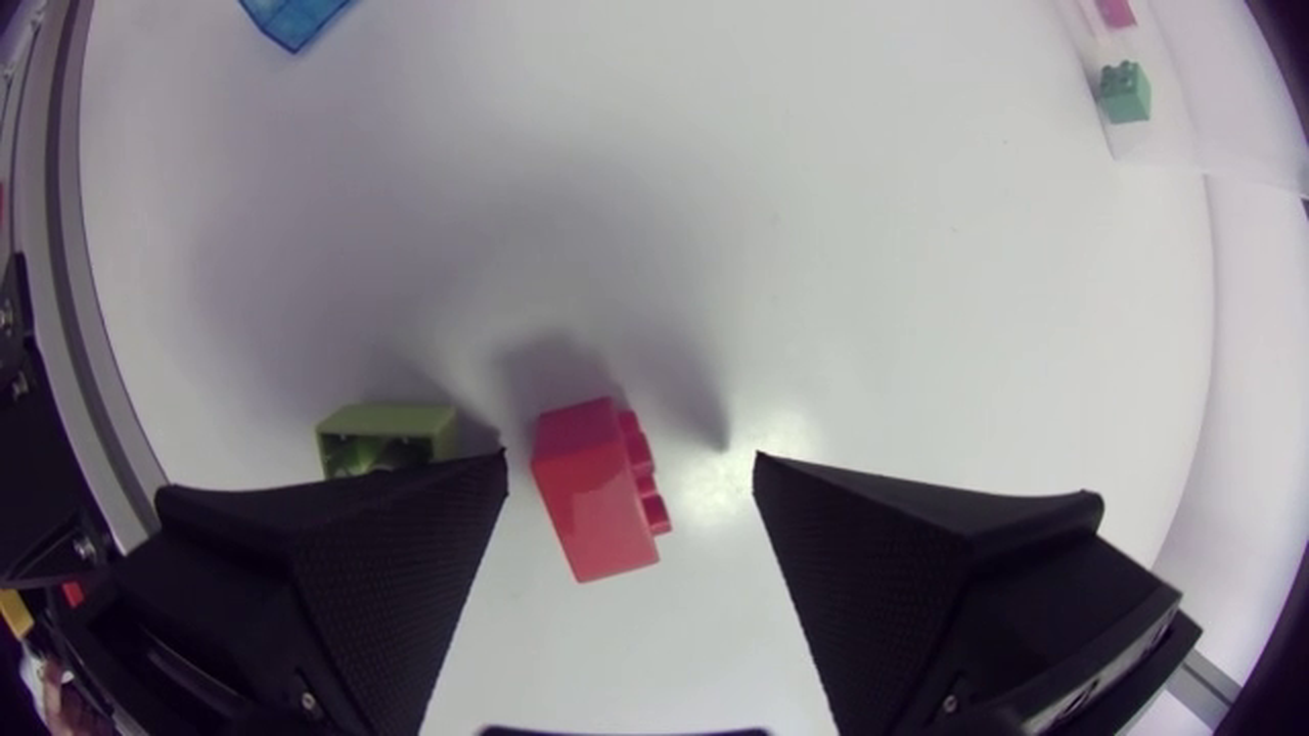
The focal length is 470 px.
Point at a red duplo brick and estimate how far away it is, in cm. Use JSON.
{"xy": [600, 487], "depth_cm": 8.8}
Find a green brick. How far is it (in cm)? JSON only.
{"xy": [385, 434], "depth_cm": 9.2}
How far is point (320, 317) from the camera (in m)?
0.10
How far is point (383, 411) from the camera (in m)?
0.10
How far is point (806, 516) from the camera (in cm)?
8.1
